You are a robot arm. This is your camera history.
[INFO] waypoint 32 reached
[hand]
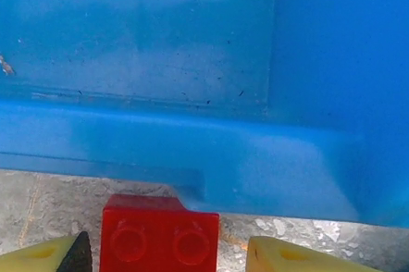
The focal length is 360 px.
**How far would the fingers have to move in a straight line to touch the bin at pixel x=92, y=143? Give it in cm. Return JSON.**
{"value_cm": 4.7}

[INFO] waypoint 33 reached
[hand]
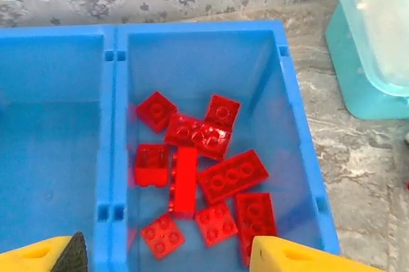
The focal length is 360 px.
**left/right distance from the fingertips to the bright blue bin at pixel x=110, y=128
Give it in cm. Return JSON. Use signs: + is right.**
{"right_cm": -4.2}

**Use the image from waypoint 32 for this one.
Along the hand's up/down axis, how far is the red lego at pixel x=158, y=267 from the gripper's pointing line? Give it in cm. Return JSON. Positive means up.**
{"up_cm": -0.6}

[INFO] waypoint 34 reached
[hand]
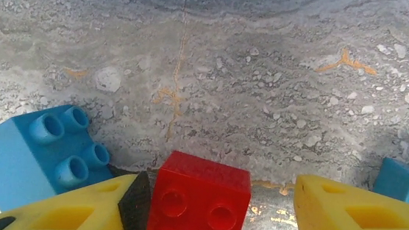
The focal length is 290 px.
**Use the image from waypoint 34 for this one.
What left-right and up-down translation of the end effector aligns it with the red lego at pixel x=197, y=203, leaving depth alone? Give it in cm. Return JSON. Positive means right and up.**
{"right_cm": -0.7, "up_cm": -0.3}

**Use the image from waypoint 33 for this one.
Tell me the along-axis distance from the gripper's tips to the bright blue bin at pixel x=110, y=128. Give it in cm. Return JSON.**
{"value_cm": 18.0}

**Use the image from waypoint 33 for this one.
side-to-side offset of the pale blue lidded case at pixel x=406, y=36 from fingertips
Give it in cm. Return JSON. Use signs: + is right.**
{"right_cm": 21.2}

